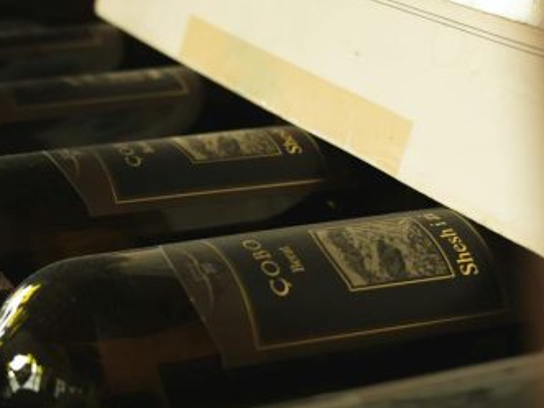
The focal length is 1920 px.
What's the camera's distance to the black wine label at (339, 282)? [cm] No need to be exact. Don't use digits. sixty-one centimetres
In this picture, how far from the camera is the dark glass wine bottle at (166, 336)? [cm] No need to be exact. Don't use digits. sixty-one centimetres
